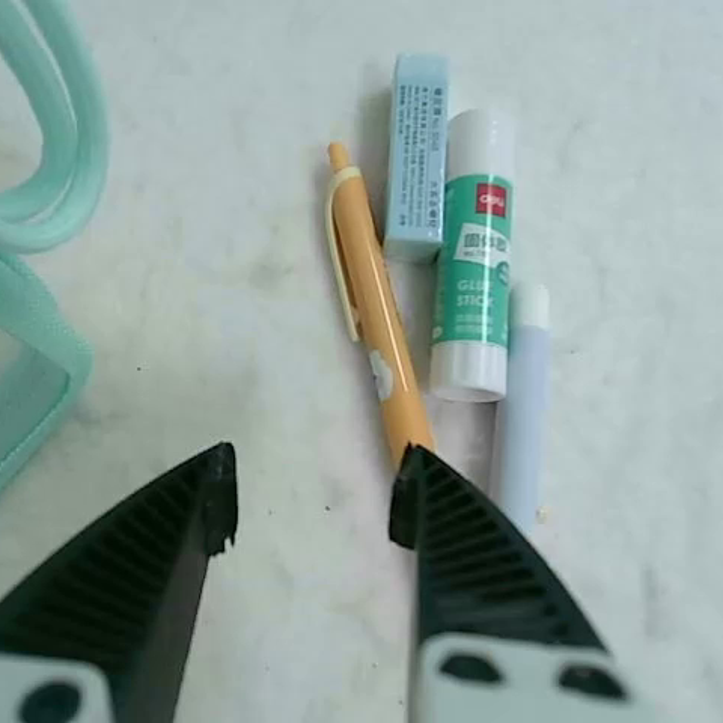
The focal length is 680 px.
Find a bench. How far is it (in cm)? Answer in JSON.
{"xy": [226, 195], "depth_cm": 20.3}
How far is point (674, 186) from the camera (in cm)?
20.7
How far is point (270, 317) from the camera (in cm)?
19.5
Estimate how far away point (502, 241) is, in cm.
18.2
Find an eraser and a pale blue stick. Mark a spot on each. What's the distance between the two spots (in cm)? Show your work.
Eraser: pixel (417, 152), depth ≈ 19.1 cm
Pale blue stick: pixel (521, 407), depth ≈ 18.0 cm
Offset in the image plane ≈ 7.5 cm
Depth offset = 19.1 - 18.0 = 1.1 cm
Total distance = √(offset in the image plane² + depth offset²) = √(7.5² + 1.1²) = 7.6 cm
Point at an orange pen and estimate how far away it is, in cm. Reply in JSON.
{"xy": [377, 339], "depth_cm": 18.6}
